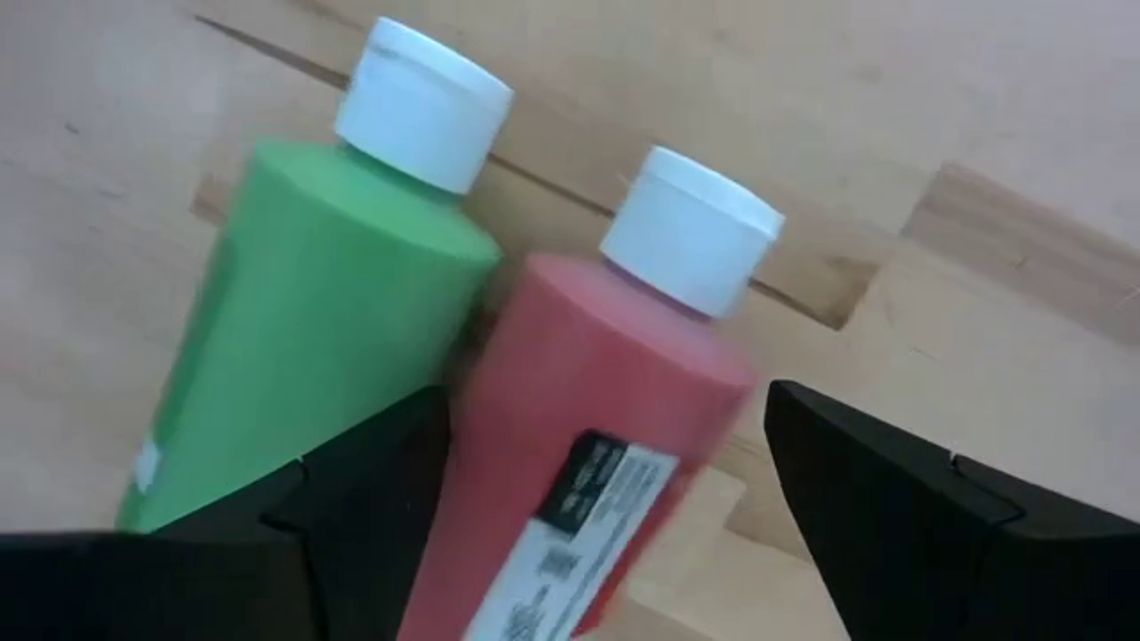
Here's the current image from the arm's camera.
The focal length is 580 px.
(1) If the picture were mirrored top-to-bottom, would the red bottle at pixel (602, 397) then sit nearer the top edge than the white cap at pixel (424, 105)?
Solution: Yes.
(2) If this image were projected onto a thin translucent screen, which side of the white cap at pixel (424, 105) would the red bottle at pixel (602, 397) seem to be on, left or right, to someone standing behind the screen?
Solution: Left.
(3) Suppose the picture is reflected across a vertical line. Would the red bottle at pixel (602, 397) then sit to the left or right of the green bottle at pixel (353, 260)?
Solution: Left.
